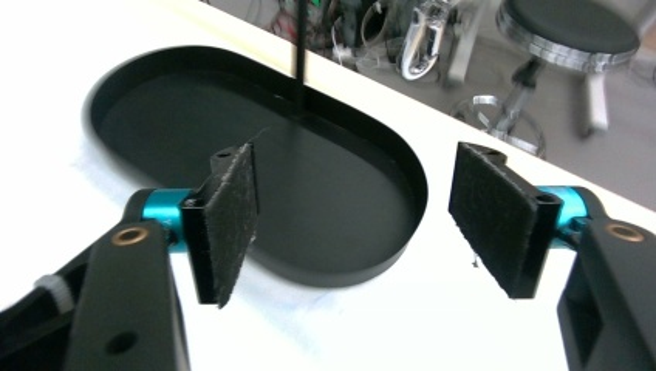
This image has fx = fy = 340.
- Would you say the spot at pixel (444, 61) is behind the spot at pixel (433, 156), depth-wise, from the camera's view? Return a boolean.
- true
- Please report the distance between the lens and the spot at pixel (234, 164). Measure in mm. Answer in a sentence.
- That's 98 mm.
- Which sits further from the lens, the spot at pixel (381, 56) or the spot at pixel (276, 347)? Answer in a sentence.
- I'd go with the spot at pixel (381, 56).
